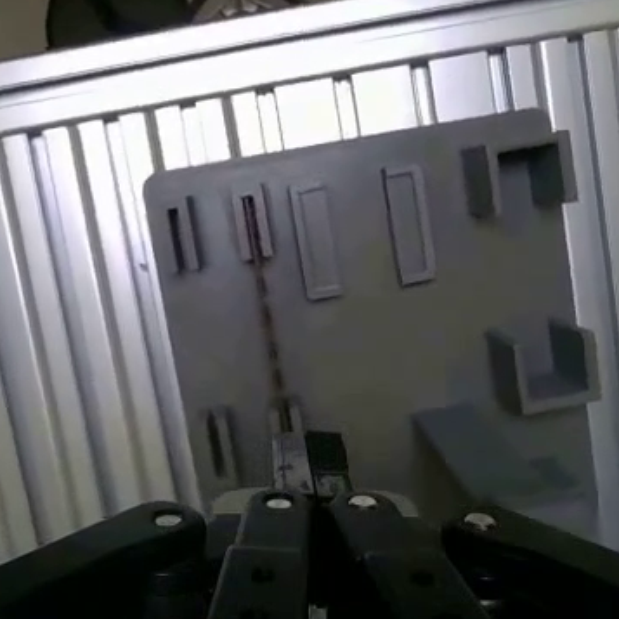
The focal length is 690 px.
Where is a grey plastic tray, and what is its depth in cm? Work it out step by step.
Position in the image: (434, 345)
Opposite edges: (179, 380), (573, 318)
Size in pixels = sqrt((573 - 179)^2 + (380 - 318)^2) = 399 px
True size ≈ 20.4 cm
Depth = focal length * true size / size in pixels = 690 * 20.4 / 399 = 35.3 cm
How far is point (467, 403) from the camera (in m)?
0.352
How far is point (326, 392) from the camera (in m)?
0.353
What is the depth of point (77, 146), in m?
0.351
